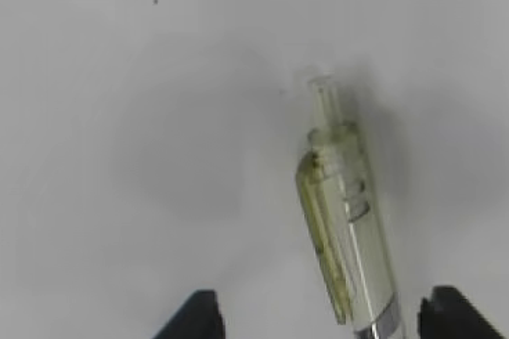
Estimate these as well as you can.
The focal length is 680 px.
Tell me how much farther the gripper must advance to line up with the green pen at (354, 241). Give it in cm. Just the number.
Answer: 2.7
